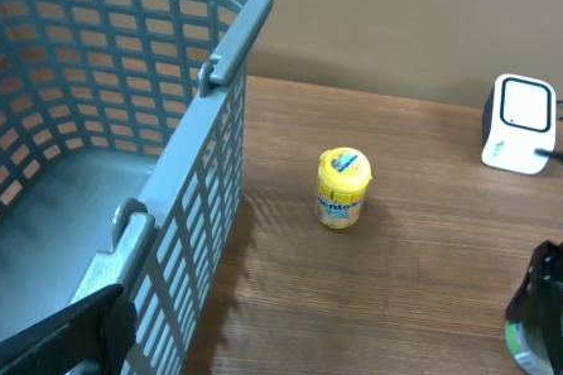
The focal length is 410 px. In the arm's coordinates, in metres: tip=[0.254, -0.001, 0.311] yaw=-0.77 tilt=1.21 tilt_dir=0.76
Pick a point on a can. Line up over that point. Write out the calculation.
Can: at (345, 168)
Spot straight below the gripper: below the image
Gap right in the image ≈ 0.031 m
Gap up in the image ≈ 0.254 m
Image right, in the arm's axes = (cos(yaw), sin(yaw)) = (cos(-0.77), sin(-0.77)) = (0.718, -0.696)
Image up, in the arm's axes = (-sin(yaw), cos(yaw)) = (0.696, 0.718)
Move = gap right × image right + gap up × image up = 0.031 × (0.718, -0.696) + 0.254 × (0.696, 0.718) = (0.199, 0.161) m
Goal = tip + move = (0.254, -0.001) + (0.199, 0.161) = (0.453, 0.160) m
Distance to move = √(0.199² + 0.161²) = 0.256 m
Lined up before moving (within 0.02 m)? 0.256 ≥ 0.02, so no
